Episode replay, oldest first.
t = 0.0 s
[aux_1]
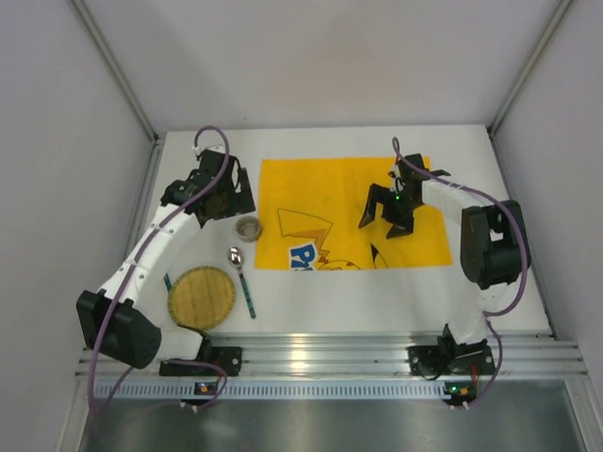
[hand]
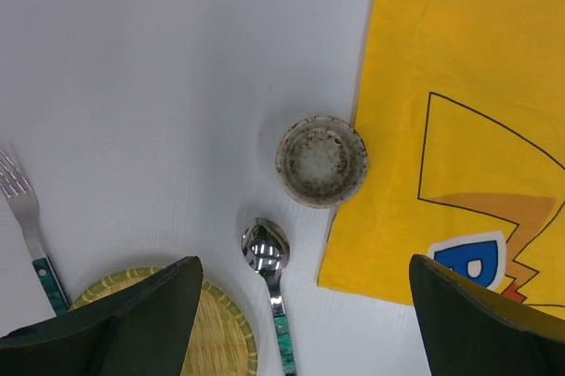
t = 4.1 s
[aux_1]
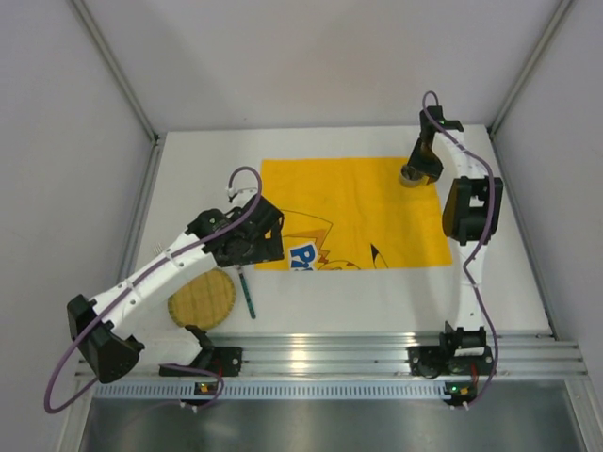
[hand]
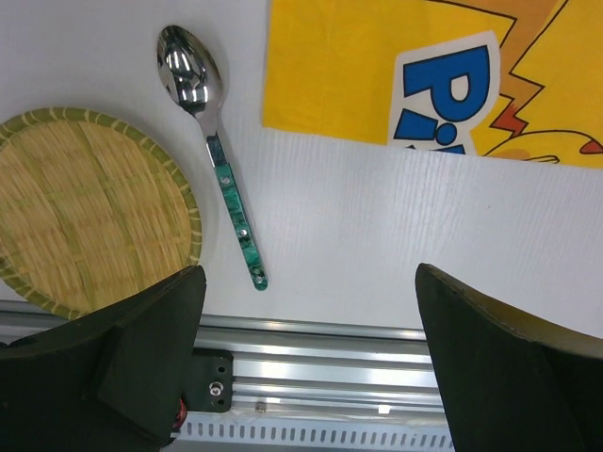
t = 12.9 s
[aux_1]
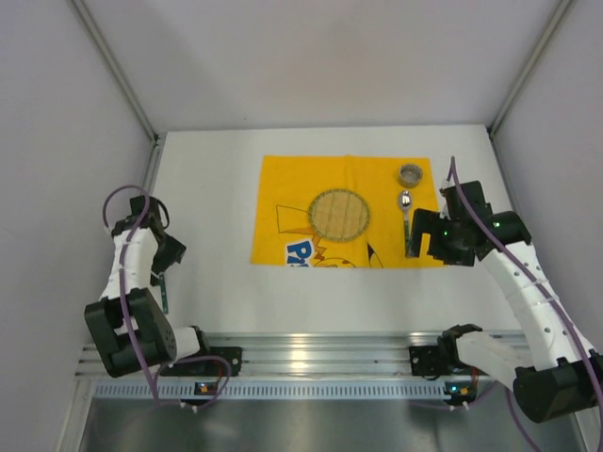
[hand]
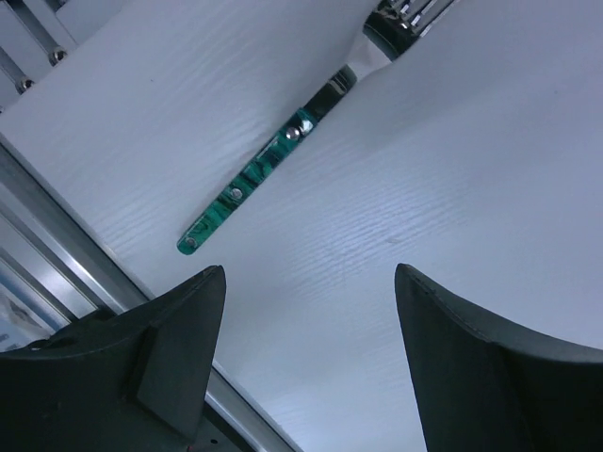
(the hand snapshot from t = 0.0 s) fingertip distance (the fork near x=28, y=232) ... 29.7 cm
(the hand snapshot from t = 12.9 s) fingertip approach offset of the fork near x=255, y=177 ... 6.3 cm
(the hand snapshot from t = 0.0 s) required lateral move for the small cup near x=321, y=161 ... right
